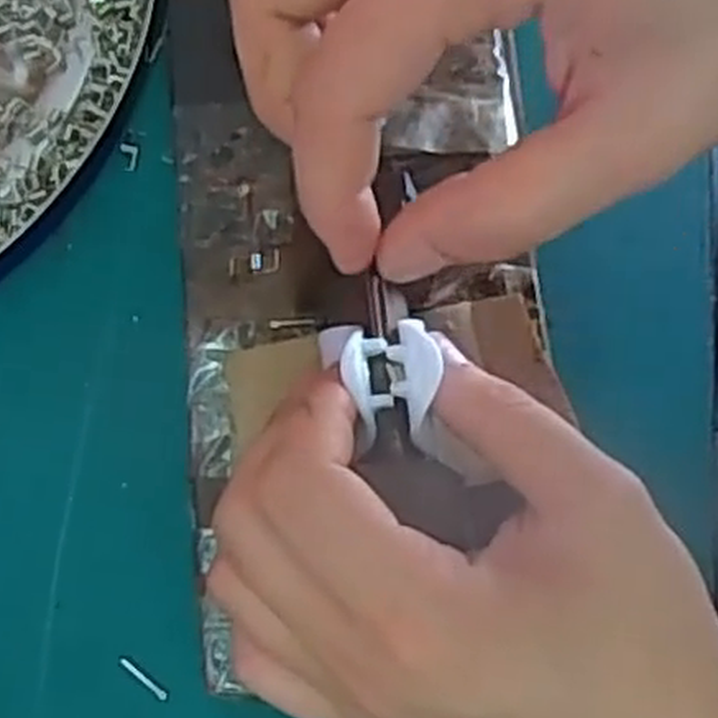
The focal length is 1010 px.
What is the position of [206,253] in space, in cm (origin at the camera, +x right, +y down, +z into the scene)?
(-4.4, -3.0, 28.9)

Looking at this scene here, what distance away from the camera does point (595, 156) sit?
0.633 ft

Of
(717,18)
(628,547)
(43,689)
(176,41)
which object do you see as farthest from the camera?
(176,41)

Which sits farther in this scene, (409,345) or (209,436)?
(209,436)

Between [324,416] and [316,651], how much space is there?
1.99 inches

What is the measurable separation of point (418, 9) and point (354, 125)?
0.023m

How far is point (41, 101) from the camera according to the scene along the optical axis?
30.3cm

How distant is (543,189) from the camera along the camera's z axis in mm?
198

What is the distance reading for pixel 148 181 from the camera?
1.006ft

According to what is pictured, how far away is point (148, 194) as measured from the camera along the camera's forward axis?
1.003ft

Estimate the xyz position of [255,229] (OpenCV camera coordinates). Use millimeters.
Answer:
(-30, -37, 291)

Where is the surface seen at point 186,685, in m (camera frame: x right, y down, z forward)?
(-0.046, 0.087, 0.264)

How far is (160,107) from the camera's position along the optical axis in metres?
0.311

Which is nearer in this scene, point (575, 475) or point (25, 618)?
point (575, 475)

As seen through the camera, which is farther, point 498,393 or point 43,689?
point 43,689

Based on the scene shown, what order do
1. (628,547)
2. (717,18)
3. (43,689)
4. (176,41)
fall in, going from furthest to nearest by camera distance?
1. (176,41)
2. (43,689)
3. (628,547)
4. (717,18)

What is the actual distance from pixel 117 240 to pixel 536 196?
0.147 m

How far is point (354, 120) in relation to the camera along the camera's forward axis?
0.615ft

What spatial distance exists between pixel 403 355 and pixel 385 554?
2.03 inches

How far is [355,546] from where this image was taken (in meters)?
0.207

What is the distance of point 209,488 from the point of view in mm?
269
